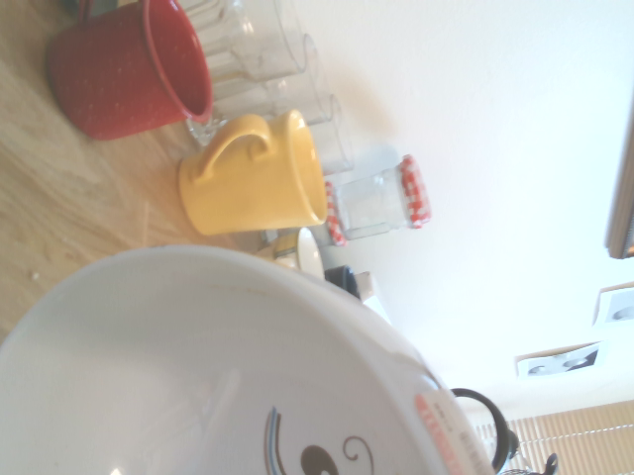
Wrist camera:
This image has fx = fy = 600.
Of the point at (305, 231) and the point at (435, 242), which has the smaller depth?
The nearer to the camera, of the point at (305, 231) and the point at (435, 242), is the point at (305, 231).
What depth would a depth sensor at the camera report for the point at (445, 233)?
In this image, the depth of the point at (445, 233) is roughly 0.850 metres.
From this vantage point, how far off is the point at (217, 146)?
In camera coordinates, the point at (217, 146) has a depth of 0.482 metres.
In this image, which is closer: the point at (610, 453) or the point at (232, 121)?
Of the two, the point at (610, 453) and the point at (232, 121), the one nearest the camera is the point at (232, 121).
